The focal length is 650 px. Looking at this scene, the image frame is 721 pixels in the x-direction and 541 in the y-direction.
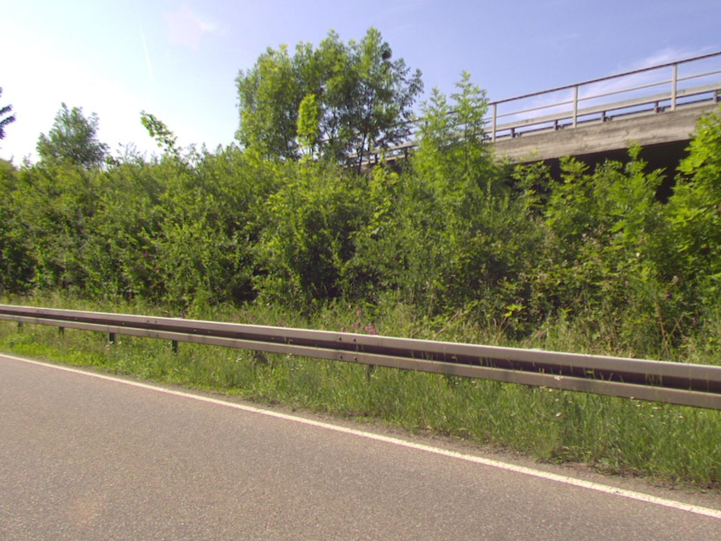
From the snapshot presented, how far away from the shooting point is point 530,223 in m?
10.8

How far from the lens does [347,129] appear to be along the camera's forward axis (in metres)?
17.9

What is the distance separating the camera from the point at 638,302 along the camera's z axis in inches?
313

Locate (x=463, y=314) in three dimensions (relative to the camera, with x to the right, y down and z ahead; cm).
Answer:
(157, 64, 971)

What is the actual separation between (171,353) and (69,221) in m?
10.0

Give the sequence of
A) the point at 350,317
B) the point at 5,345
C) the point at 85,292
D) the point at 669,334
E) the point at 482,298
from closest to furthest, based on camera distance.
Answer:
the point at 669,334 < the point at 482,298 < the point at 350,317 < the point at 5,345 < the point at 85,292

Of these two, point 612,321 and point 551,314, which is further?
point 551,314

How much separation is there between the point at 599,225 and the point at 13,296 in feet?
56.9

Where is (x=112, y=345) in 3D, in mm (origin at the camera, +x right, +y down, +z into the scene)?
(-4238, 1246, 11289)

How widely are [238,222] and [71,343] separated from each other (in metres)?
3.99

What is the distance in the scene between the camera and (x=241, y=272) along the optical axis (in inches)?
519

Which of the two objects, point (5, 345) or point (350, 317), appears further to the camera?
point (5, 345)

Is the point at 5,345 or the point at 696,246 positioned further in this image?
the point at 5,345

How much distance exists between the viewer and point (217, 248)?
13.6 metres

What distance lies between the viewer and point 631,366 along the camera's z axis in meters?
7.28

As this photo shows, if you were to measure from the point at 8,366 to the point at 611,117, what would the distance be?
14.4 metres

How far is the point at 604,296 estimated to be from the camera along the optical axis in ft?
28.0

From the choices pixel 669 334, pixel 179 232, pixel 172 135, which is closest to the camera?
pixel 669 334

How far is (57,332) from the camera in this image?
12488 millimetres

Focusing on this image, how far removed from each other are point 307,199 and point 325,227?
0.77m

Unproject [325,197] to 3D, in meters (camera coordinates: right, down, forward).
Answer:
(-0.67, -1.37, 12.52)

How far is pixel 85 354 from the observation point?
1043 centimetres

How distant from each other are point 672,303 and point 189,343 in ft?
20.4
